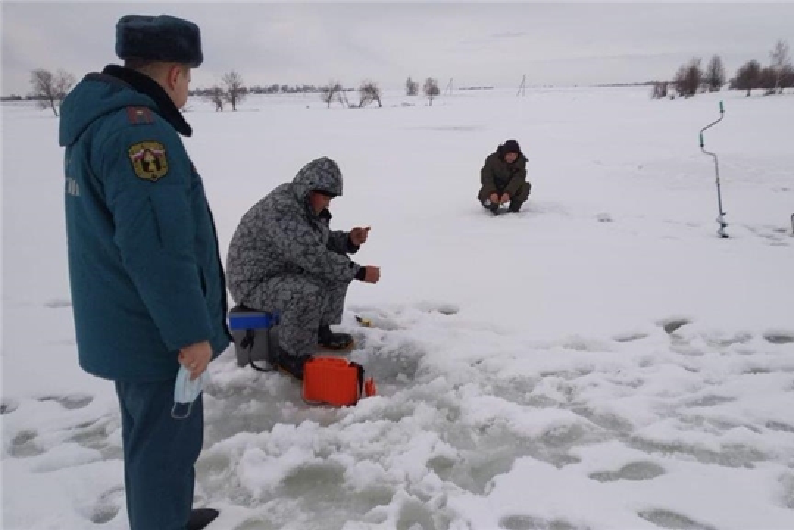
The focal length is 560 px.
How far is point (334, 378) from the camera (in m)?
3.000
